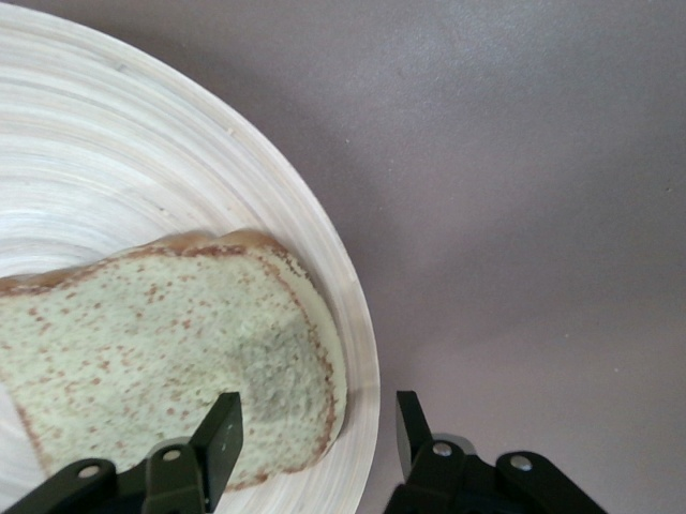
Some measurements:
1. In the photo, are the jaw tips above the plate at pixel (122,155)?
No.
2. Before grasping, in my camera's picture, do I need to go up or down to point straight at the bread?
Up.
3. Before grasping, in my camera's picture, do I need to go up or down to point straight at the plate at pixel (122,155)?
Up.
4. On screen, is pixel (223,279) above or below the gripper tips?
Above.
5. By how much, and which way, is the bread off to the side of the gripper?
Left: 7.8 cm.
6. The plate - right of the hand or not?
No.
